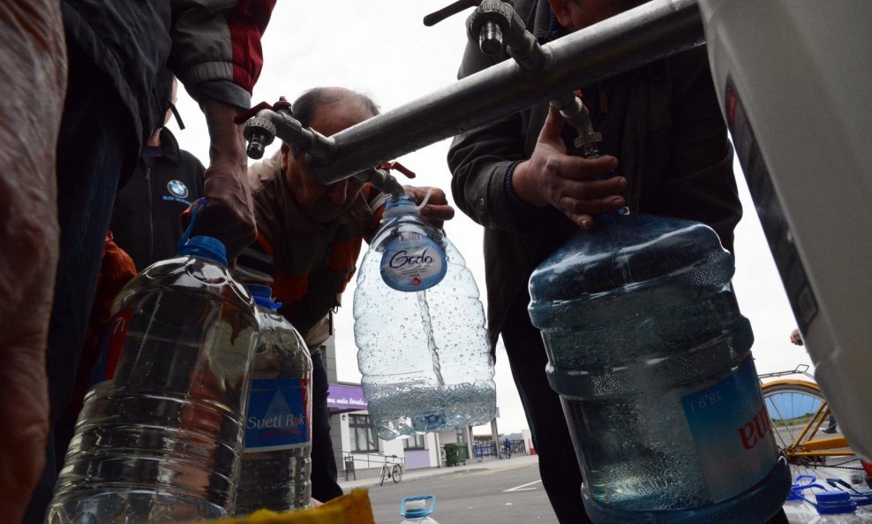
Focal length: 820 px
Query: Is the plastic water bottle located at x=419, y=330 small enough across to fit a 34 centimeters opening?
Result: Yes.
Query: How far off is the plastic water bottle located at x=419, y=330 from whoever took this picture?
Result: 103.9 centimeters.
